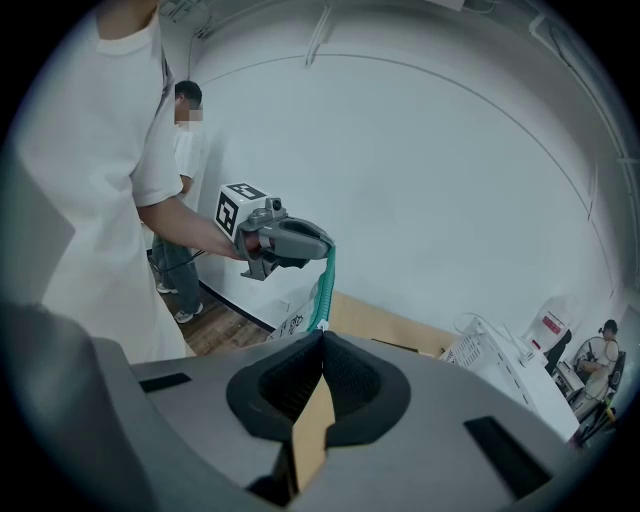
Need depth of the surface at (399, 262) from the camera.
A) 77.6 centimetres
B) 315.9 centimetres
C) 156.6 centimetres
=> A
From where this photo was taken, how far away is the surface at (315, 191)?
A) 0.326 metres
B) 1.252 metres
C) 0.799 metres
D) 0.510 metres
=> C
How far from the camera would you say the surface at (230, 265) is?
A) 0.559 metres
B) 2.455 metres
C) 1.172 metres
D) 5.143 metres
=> C
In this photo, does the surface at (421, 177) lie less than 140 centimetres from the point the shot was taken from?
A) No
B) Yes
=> B
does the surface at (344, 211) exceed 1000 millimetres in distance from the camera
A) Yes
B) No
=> B
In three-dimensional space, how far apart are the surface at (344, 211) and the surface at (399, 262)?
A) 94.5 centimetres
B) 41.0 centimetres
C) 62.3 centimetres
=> B
